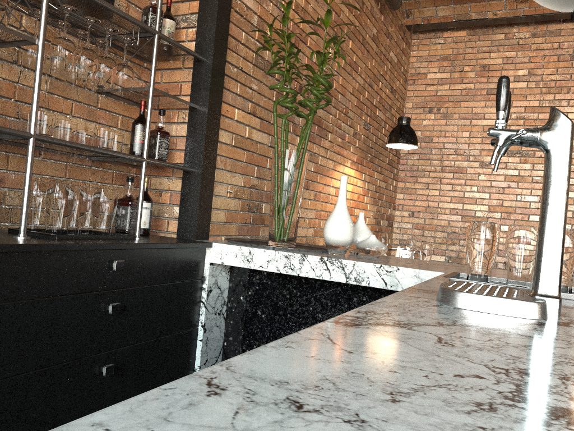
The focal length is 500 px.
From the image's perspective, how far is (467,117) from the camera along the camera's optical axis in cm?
597

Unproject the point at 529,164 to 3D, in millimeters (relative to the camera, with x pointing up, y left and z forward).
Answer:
(576, -2760, 5647)

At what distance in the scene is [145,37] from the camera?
2275 mm

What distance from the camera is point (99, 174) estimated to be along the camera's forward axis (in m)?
2.46

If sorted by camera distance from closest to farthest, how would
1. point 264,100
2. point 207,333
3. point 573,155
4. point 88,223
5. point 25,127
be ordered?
point 25,127
point 88,223
point 207,333
point 264,100
point 573,155

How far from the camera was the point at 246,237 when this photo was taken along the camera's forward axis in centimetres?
301

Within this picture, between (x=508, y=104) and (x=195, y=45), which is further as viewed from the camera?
(x=195, y=45)

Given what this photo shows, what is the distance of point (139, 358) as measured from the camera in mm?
2121

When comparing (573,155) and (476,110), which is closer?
(573,155)

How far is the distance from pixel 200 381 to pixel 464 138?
6035 mm

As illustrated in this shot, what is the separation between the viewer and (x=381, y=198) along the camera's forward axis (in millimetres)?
5654

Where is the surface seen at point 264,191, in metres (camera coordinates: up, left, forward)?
(0.15, 0.14, 3.20)

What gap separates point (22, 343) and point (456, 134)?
17.9ft

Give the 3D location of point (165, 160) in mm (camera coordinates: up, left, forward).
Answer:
(281, 620, 2527)

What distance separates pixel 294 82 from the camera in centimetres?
342

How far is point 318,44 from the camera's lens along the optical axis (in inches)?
147

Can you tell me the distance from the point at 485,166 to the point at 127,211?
4712mm

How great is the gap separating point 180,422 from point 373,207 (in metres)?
5.11

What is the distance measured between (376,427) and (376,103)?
16.5 ft

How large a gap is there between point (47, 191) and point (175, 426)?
68.7 inches

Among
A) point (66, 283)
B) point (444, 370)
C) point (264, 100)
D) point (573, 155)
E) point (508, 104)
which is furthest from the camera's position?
point (573, 155)

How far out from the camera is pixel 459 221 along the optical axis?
5.97 metres

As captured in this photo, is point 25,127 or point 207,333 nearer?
point 25,127
